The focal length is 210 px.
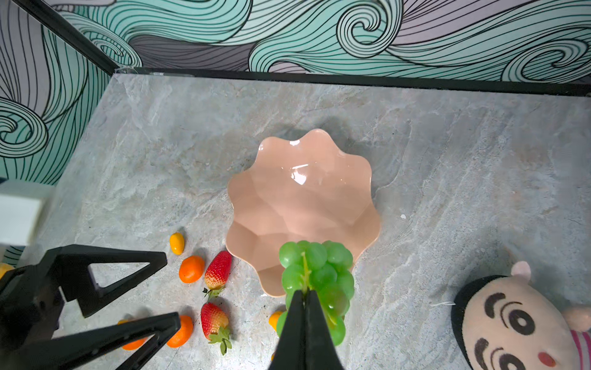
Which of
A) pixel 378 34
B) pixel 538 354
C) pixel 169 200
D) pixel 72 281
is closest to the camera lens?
pixel 72 281

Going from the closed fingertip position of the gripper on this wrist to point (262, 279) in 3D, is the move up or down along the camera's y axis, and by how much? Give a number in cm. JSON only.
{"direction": "down", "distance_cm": 8.5}

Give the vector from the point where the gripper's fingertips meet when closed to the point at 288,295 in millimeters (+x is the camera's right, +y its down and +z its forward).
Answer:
(-9, 25, 55)

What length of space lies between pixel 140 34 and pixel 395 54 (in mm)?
608

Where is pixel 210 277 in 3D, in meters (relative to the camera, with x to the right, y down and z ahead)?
(-0.154, 0.149, 0.352)

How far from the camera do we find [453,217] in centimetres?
35.2

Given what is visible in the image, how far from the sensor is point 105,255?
0.202 meters

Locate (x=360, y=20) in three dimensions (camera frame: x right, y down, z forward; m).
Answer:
(0.110, -0.281, 0.385)

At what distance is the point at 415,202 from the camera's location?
368mm

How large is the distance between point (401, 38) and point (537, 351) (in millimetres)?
462

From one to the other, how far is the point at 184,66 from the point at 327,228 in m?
0.568

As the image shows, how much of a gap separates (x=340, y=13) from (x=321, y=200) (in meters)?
0.323

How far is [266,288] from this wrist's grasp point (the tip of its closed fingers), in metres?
0.232

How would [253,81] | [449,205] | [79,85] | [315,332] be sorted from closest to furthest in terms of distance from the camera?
[315,332]
[449,205]
[253,81]
[79,85]

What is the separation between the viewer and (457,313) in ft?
0.964

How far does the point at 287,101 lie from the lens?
18.61 inches

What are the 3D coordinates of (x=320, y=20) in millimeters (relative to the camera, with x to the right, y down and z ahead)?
(38, -292, 400)

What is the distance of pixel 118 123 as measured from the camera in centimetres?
52.2

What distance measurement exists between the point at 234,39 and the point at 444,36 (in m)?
0.425

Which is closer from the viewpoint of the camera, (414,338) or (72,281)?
(72,281)

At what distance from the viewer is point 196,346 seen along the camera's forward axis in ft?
1.149

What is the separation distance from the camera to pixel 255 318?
35.0 cm

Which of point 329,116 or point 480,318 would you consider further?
point 329,116

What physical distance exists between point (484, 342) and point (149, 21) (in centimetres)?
79.4

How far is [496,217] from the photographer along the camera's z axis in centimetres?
34.3

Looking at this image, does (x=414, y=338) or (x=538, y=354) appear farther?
(x=414, y=338)

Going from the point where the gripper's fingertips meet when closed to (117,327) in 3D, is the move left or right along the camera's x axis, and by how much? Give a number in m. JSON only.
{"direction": "left", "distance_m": 0.123}
